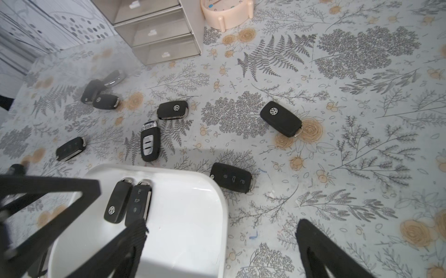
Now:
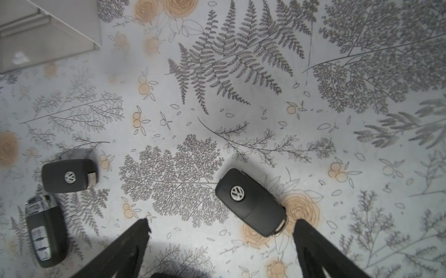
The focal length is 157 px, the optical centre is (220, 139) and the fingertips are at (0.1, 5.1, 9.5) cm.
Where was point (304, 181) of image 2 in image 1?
[312, 112]
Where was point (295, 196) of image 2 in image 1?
[307, 120]
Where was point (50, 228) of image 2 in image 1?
[155, 136]
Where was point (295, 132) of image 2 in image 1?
[306, 88]
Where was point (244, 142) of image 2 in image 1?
[277, 93]
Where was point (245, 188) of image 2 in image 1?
[278, 108]
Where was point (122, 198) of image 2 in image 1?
[200, 124]
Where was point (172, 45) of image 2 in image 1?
[240, 53]
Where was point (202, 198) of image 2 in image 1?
[250, 123]
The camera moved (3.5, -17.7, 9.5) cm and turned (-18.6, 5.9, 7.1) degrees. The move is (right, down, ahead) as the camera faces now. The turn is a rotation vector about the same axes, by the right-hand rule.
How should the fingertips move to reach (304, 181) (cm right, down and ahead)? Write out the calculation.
Match in image 1: (312, 112)
Lens distortion: small
With the camera's turn undone = (312, 112) rotated by (18.6, -5.9, -7.1) degrees = (294, 46)
Disparity in y = 46 - 181 = -135 px
Pixels from centre = 46 - 139 = -93 px
Depth = (focal length · move down - pixels from centre · move ahead) / disparity = (157 · (-17.7) - (-93) · 9.5) / (-135) = (-2778.9 - (-883.5)) / (-135) = -1895.4 / (-135) = 14.0 cm
Right of the camera ≈ 7.5 cm
Down from the camera ≈ 3.6 cm
From the fingertips = (right, down, depth) - fingertips = (7.5, 3.6, 14.0) - (0.1, 5.1, 9.5) = (7.4, -1.5, 4.5) cm
Between the fingers? no
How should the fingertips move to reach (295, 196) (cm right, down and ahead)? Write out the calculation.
Match in image 1: (307, 120)
Lens distortion: small
With the camera's turn undone = (307, 120) rotated by (18.6, -5.9, -7.1) degrees = (289, 56)
Disparity in y = 56 - 196 = -140 px
Pixels from centre = 56 - 139 = -83 px
Depth = (focal length · move down - pixels from centre · move ahead) / disparity = (157 · (-17.7) - (-83) · 9.5) / (-140) = (-2778.9 - (-788.5)) / (-140) = -1990.4 / (-140) = 14.2 cm
Right of the camera ≈ 6.8 cm
Down from the camera ≈ 4.9 cm
From the fingertips = (right, down, depth) - fingertips = (6.8, 4.9, 14.2) - (0.1, 5.1, 9.5) = (6.7, -0.2, 4.7) cm
Between the fingers? no
